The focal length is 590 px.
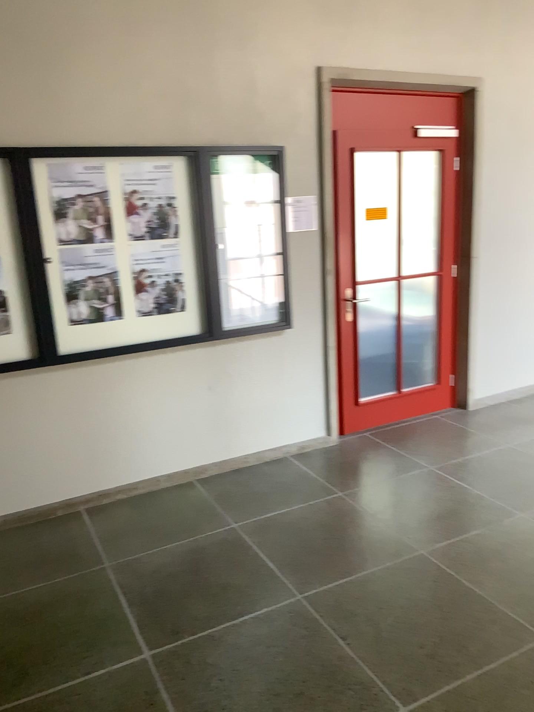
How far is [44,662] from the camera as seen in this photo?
2236 millimetres

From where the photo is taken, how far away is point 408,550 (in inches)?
112

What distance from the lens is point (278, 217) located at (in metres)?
3.72

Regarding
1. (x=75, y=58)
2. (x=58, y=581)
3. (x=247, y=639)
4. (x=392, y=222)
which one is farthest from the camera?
(x=392, y=222)

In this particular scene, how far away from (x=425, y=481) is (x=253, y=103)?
247cm

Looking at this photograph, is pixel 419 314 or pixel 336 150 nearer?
pixel 336 150

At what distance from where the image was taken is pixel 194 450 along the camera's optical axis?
3752 millimetres

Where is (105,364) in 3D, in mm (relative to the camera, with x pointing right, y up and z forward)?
(-917, -93, 3395)

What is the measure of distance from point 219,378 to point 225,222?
965mm

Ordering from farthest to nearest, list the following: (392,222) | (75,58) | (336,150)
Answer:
1. (392,222)
2. (336,150)
3. (75,58)

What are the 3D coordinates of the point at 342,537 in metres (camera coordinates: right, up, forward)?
(0.39, -0.95, 2.99)

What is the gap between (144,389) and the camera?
3537 mm

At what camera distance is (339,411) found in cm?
424

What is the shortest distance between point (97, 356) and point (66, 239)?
2.18 ft

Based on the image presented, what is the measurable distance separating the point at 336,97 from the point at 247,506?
2605 millimetres

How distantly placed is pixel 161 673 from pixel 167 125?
2.68 metres

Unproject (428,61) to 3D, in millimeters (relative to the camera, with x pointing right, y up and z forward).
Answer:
(1091, 1926, 3980)

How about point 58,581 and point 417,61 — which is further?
point 417,61

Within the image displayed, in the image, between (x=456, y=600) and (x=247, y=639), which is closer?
(x=247, y=639)

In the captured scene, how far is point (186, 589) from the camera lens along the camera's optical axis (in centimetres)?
262

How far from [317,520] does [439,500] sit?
28.1 inches

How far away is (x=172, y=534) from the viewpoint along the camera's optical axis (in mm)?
3084

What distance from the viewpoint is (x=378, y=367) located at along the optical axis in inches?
172
